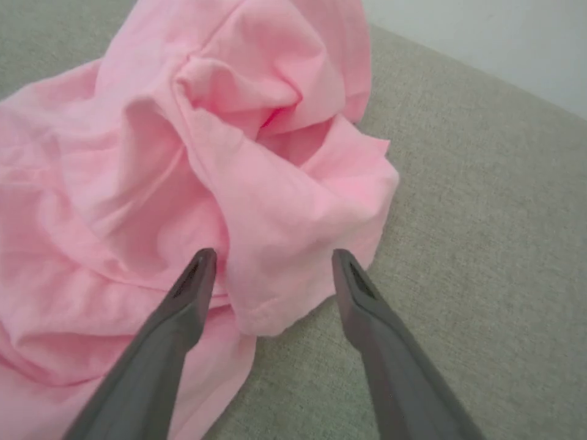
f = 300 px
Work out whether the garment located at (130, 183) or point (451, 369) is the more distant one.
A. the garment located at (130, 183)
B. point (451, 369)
B
